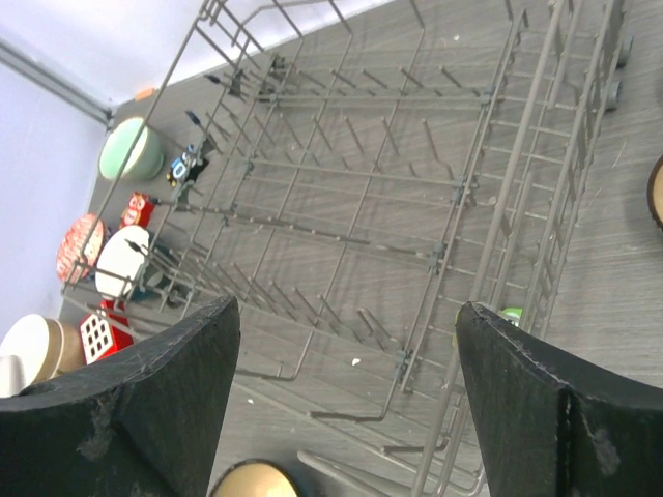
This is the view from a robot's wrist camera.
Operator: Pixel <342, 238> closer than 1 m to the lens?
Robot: Yes.
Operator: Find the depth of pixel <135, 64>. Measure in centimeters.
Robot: ~86.5 cm.
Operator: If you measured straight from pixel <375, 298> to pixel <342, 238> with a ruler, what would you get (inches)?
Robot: ~3.4 in.
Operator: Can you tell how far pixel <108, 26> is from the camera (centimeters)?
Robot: ~78.3 cm.
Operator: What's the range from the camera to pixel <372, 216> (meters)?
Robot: ~0.535 m.
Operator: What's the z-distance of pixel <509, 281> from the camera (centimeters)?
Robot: ~43.2 cm.
